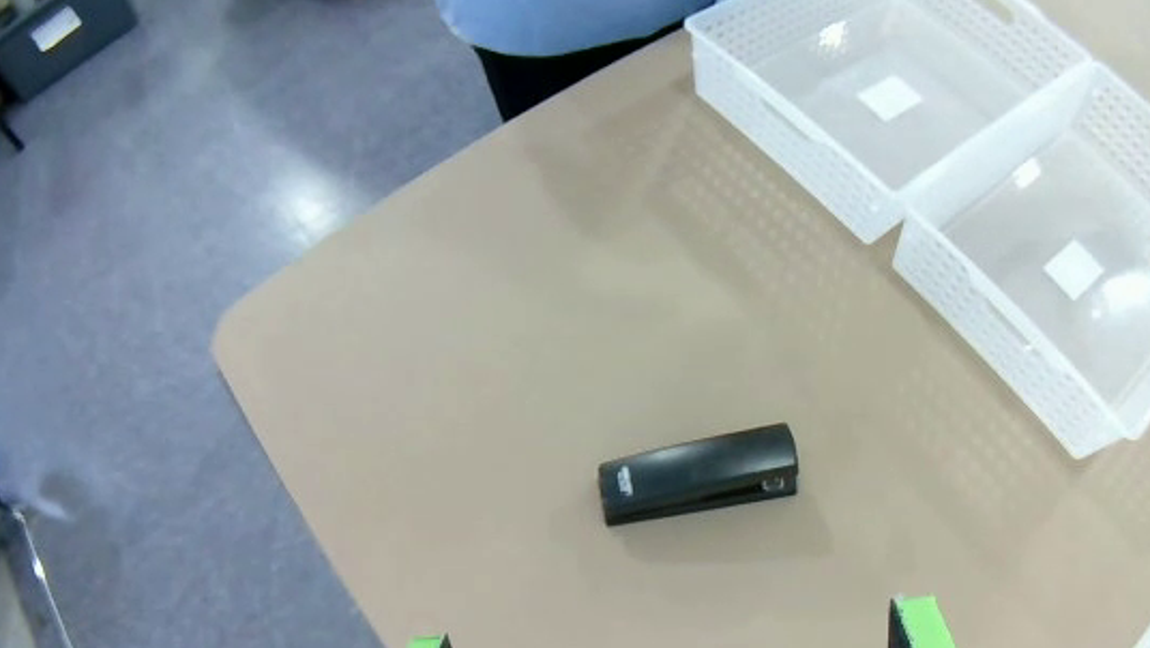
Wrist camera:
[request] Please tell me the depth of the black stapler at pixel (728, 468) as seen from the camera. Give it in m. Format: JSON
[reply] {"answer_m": 0.433}
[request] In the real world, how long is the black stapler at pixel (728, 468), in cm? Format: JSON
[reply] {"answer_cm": 11.3}
